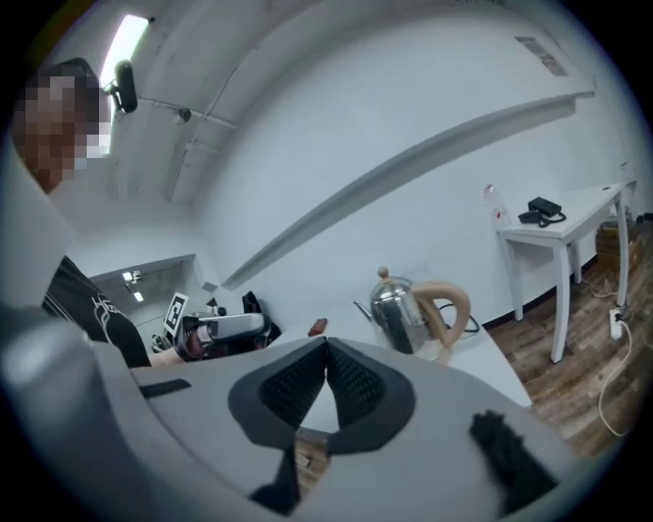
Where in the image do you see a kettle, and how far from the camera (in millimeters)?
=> (403, 312), 254 mm
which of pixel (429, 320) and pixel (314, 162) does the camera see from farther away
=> pixel (314, 162)
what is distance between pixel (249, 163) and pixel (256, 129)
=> about 376 mm
